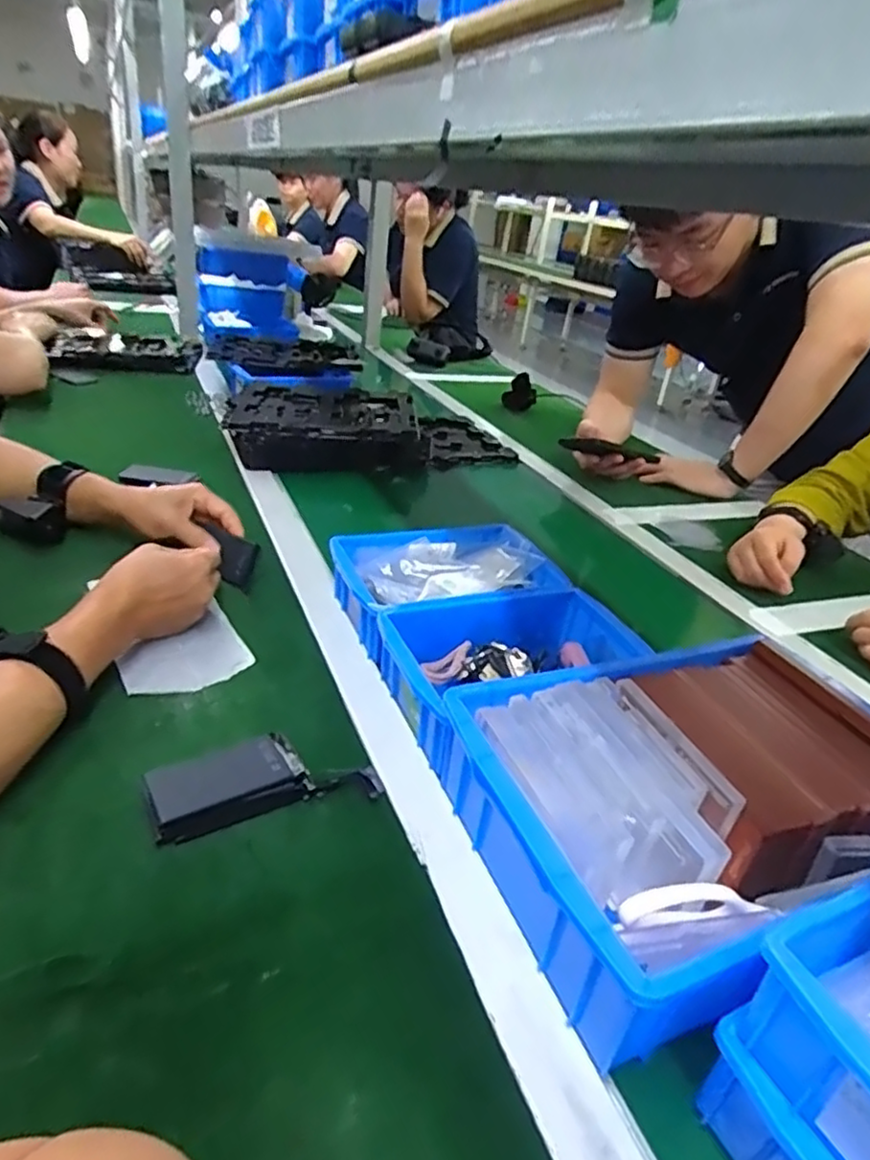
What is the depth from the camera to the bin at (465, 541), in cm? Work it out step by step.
Edge pixels: (342, 609), (525, 538)
True size parallel to the image plane ≈ 19.2 cm
Size in pixels = √((525 - 342)² + (609 - 538)²) = 196 px
Focal length ≈ 670 px
Distance from the camera = focal length × true size / size in pixels = 670 × 19.2 / 196 = 65.6 cm
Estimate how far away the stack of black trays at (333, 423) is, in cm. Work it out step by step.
Edge pixels: (222, 425), (419, 437)
True size parallel to the image plane ≈ 30.9 cm
Size in pixels = √((419 - 222)² + (437 - 425)²) = 197 px
Distance from the camera = focal length × true size / size in pixels = 670 × 30.9 / 197 = 105.1 cm
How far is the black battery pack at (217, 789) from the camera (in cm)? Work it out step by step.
Edge pixels: (149, 811), (303, 763)
True size parallel to the image plane ≈ 10.0 cm
Size in pixels = √((303 - 149)² + (811 - 763)²) = 161 px
Distance from the camera = focal length × true size / size in pixels = 670 × 10.0 / 161 = 41.6 cm
